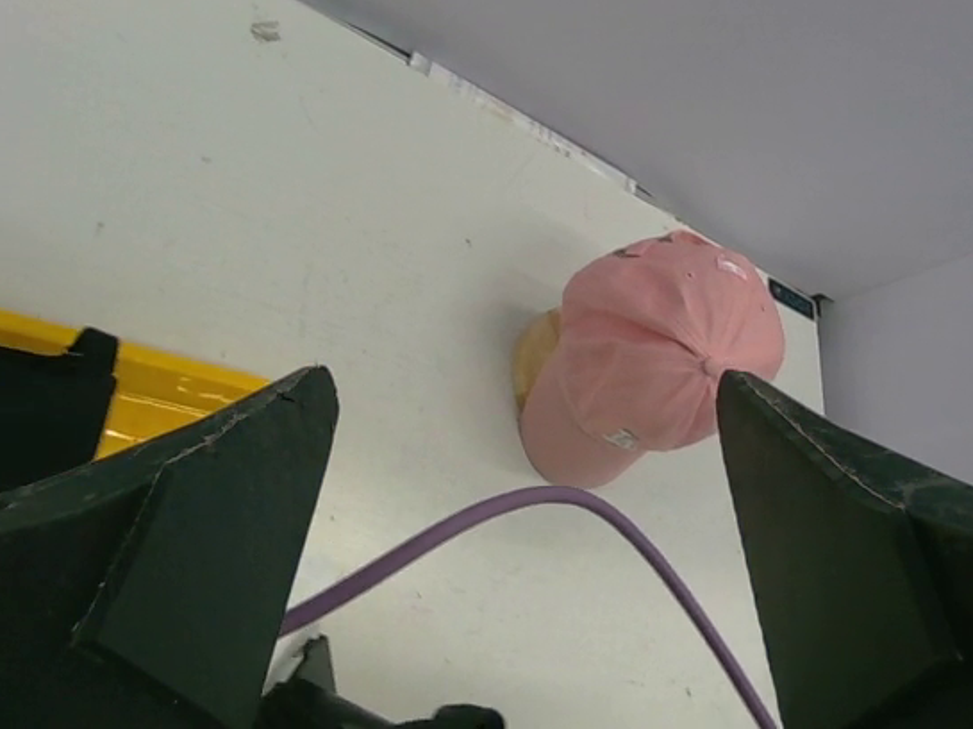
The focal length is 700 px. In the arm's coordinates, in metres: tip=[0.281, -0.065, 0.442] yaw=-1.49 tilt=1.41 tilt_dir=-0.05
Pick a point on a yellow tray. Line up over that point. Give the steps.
Yellow tray: at (166, 390)
Where the gripper would land: (134, 567)
Gap right in the image ≈ -0.012 m (measured in the arm's xy plane; from this camera angle, the point appears right of the landing spot)
Gap up in the image ≈ 0.109 m
Image right, in the arm's axes = (cos(yaw), sin(yaw)) = (cos(-1.49), sin(-1.49)) = (0.081, -0.997)
Image up, in the arm's axes = (-sin(yaw), cos(yaw)) = (0.997, 0.081)
Move = gap right · image right + gap up · image up = -0.012 · (0.081, -0.997) + 0.109 · (0.997, 0.081) = (0.108, 0.021) m
New position = tip + move = (0.281, -0.065) + (0.108, 0.021) = (0.389, -0.044) m
Distance to move = √(0.108² + 0.021²) = 0.110 m
Lined up before the move (within 0.02 m)? 0.110 ≥ 0.02, so no
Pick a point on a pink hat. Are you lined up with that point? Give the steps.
Pink hat: at (672, 310)
Where the gripper would land: (134, 567)
Gap right in the image ≈ 0.281 m
Gap up in the image ≈ 0.186 m
Image right, in the arm's axes = (cos(yaw), sin(yaw)) = (cos(-1.49), sin(-1.49)) = (0.081, -0.997)
Image up, in the arm's axes = (-sin(yaw), cos(yaw)) = (0.997, 0.081)
Move = gap right · image right + gap up · image up = 0.281 · (0.081, -0.997) + 0.186 · (0.997, 0.081) = (0.208, -0.265) m
New position = tip + move = (0.281, -0.065) + (0.208, -0.265) = (0.489, -0.330) m
Distance to move = √(0.208² + (-0.265)²) = 0.337 m
Lined up (within 0.02 m)? 0.337 ≥ 0.02, so no
